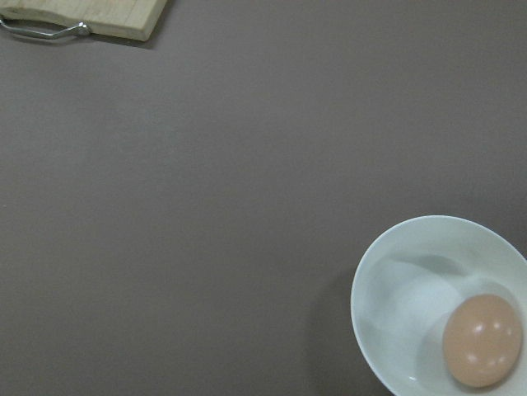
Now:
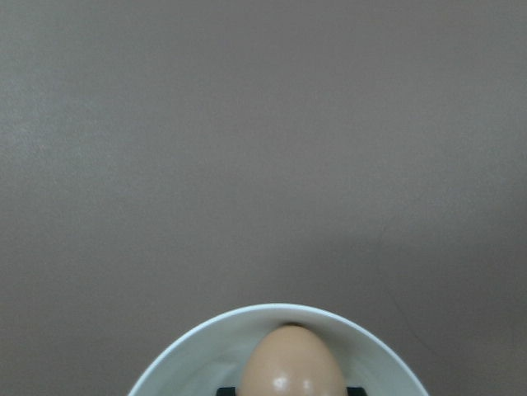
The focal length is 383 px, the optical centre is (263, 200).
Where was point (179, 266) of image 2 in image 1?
[394, 208]
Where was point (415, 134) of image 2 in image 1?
out of view
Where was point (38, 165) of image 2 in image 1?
[300, 144]
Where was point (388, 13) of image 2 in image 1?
[522, 49]
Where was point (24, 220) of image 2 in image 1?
[297, 177]
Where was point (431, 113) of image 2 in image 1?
out of view
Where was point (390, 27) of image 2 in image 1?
[525, 59]
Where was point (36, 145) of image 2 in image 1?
[297, 132]
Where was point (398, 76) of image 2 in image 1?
out of view
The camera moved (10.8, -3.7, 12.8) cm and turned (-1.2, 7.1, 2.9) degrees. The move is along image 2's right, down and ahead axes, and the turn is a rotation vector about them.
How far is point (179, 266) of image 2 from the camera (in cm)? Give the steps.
Match in image 1: (394, 208)
Lens distortion: small
Corrected for the turn = (394, 208) rotated by (1.2, -7.1, -2.9) degrees = (343, 195)
Shift in x = 343 - 179 = 164 px
Pixels from centre = 343 - 263 = 80 px
Depth = (focal length · move right - pixels from centre · move ahead) / shift = (383 · 10.8 - 80 · 12.8) / 164 = (4136.4 - 1024) / 164 = 3112.4 / 164 = 19.0 cm
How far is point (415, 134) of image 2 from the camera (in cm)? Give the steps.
Match in image 1: out of view, so can't triangulate
Depth by eye ≈ 22.4 cm
